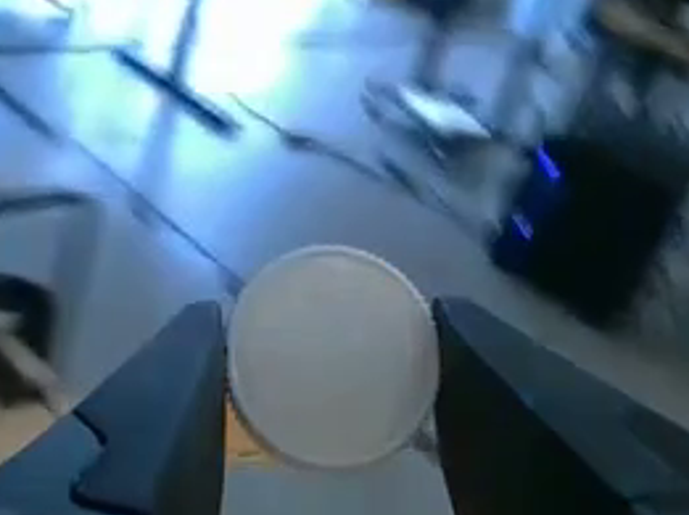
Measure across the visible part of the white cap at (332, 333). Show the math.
Actual span ≈ 2.6 cm
Opposite edges: (332, 249), (332, 468)
Span in the image = 468 - 249 = 219 px
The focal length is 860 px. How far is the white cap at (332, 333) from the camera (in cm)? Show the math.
Distance = focal length * actual span / span in the image = 860 * 2.6 / 219 = 10.2 cm
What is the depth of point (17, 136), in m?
2.867
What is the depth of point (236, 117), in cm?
349.6
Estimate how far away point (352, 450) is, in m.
0.099
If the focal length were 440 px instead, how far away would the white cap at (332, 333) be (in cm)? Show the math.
Distance = focal length * actual span / span in the image = 440 * 2.6 / 219 = 5.2 cm
